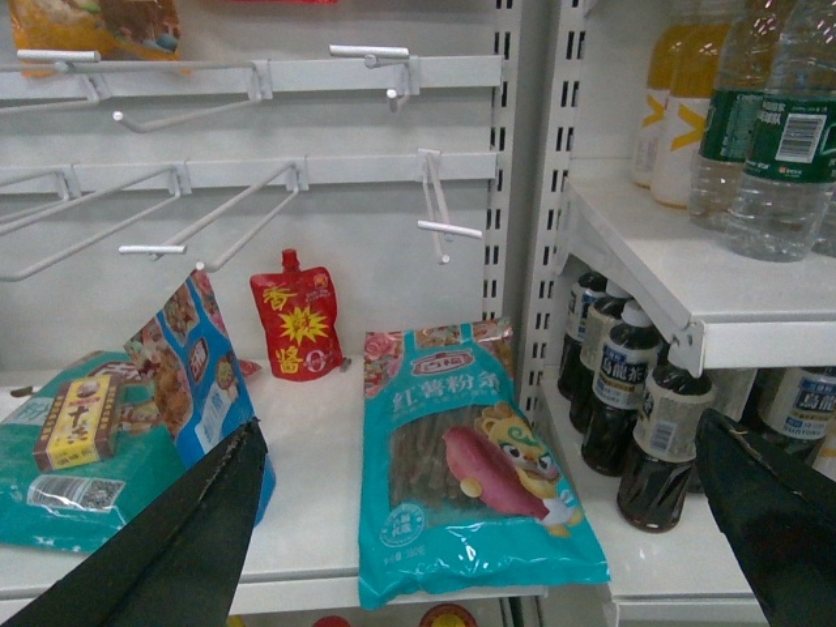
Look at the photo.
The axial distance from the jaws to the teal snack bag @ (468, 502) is 0.242 meters.
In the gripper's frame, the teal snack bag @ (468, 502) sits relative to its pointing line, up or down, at 0.297 meters down.
